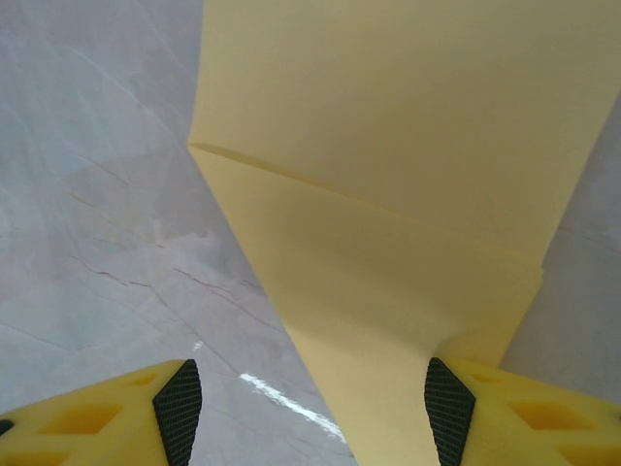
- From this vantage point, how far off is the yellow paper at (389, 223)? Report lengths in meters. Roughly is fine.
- Around 0.09 meters.
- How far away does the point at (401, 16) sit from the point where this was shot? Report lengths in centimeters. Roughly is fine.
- Estimated at 8 centimeters.
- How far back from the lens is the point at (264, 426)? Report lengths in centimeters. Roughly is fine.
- That's 13 centimeters.
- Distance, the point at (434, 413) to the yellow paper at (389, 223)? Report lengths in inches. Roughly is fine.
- roughly 2 inches
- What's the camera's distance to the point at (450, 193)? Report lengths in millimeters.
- It's 83 millimeters away.
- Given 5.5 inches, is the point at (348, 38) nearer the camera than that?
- yes
